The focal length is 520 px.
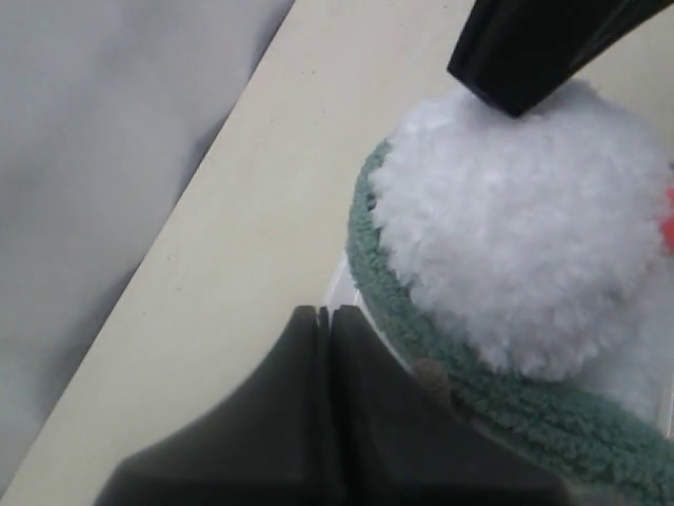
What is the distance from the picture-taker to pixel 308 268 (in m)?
0.379

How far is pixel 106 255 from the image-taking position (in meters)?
0.403

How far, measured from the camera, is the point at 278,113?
1.572 feet

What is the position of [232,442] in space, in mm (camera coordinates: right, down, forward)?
(-12, 25, 62)

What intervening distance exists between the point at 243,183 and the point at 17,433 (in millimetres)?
243

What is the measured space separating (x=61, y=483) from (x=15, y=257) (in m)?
0.153

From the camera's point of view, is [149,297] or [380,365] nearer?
[380,365]

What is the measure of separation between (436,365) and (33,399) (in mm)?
322

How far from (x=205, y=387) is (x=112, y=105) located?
215mm

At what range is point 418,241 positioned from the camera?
0.170 m

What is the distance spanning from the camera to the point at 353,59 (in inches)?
19.12

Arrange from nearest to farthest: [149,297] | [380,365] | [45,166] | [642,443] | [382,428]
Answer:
[382,428] < [380,365] < [642,443] < [45,166] < [149,297]

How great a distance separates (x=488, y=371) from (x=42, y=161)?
0.313m

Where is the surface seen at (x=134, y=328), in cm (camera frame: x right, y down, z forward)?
(-15.4, 7.6, 40.0)

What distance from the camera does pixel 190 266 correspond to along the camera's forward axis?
416 mm

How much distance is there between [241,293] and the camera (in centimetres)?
38.6

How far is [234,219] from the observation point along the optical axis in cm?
42.8

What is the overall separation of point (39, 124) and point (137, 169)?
8.5 cm

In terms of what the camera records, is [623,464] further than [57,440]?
No

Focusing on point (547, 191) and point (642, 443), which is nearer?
point (547, 191)

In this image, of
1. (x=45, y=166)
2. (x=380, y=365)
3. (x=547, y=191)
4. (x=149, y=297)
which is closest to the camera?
(x=380, y=365)

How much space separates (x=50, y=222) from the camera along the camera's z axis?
35.8 cm

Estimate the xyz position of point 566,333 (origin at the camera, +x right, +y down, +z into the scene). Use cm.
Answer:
(6.9, 3.1, 15.6)
